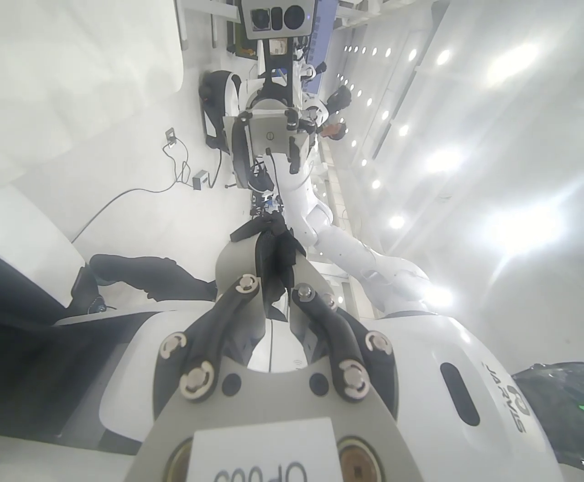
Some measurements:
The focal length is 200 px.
Question: Could you check which is nearer to the camera, the spot at pixel (446, 128) or the spot at pixel (164, 299)?
Answer: spot at pixel (164, 299)

Question: How far away from the viewer does the spot at pixel (445, 84) sit? (in metres) Just the number.
Answer: 4.05

Question: farther from camera: the spot at pixel (364, 144) or the spot at pixel (221, 197)?
Answer: spot at pixel (364, 144)

Question: Give the depth of the spot at pixel (485, 197) relative to the camera. (in metres) Just the number.
Answer: 3.38

Question: How far does the camera sit from the spot at pixel (519, 238)? (in metres) Just the number.
Answer: 2.94

Question: From the spot at pixel (445, 84), how far is the spot at pixel (221, 197)? (in metres) Just the number.
Answer: 4.95

Question: The spot at pixel (164, 299) and the spot at pixel (446, 128): distance? (in metres) Just the number.
Answer: 5.47

Question: I need the actual distance from the spot at pixel (519, 238) to the spot at pixel (364, 144), not the on-screen one. (in metres) Just the number.
Answer: 4.53

